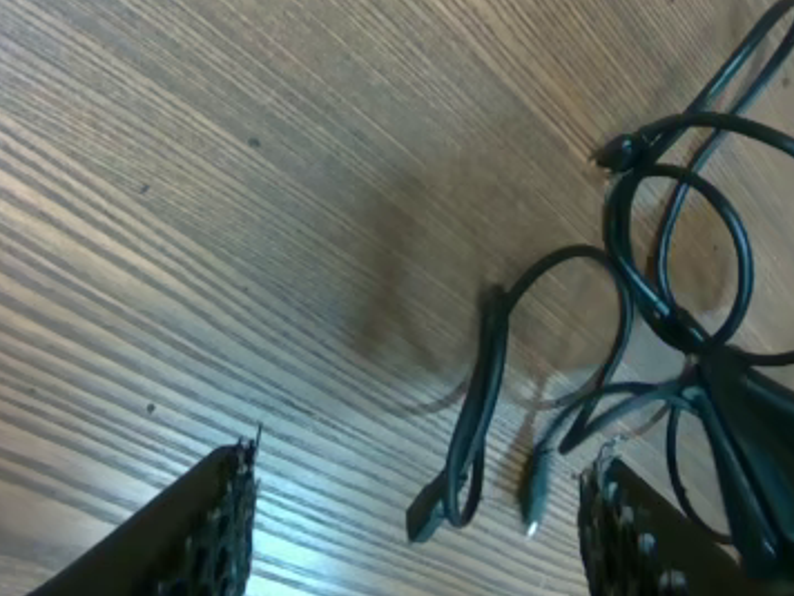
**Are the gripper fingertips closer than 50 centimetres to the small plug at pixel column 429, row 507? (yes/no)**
Yes

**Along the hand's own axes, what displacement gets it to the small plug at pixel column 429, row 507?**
0.1 centimetres right, then 21.6 centimetres down, then 19.8 centimetres forward

